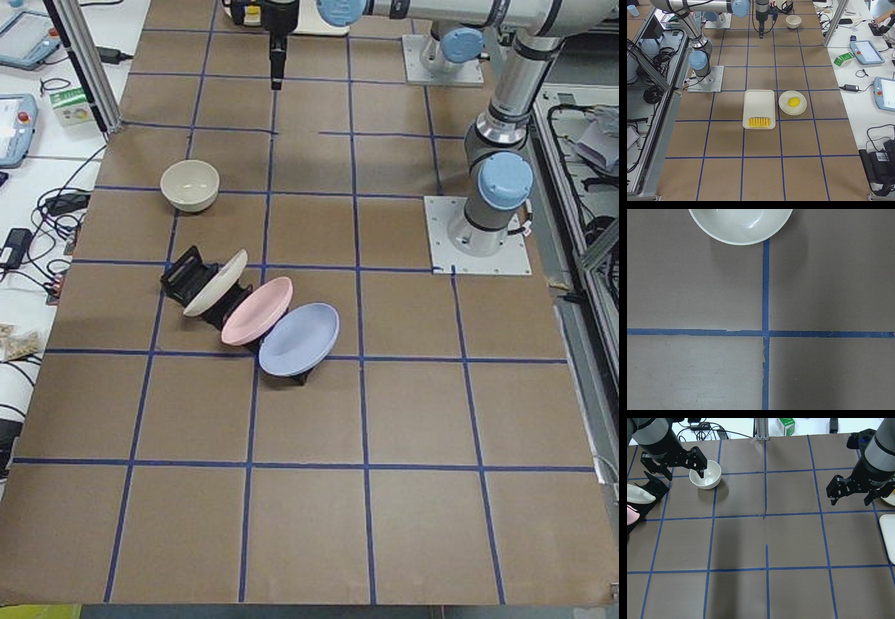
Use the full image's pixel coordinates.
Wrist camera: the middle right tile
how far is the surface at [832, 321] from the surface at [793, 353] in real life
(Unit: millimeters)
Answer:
Just about 82 mm.
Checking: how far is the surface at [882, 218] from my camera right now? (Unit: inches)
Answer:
It's roughly 18.9 in from the lens.
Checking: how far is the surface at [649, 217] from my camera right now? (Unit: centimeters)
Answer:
I'd say 49.4 cm.
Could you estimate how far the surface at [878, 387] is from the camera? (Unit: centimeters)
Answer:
47.7 cm from the camera.
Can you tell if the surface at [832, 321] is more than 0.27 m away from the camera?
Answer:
Yes.
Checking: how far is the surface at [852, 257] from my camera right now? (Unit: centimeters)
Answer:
About 48.1 cm from the camera.
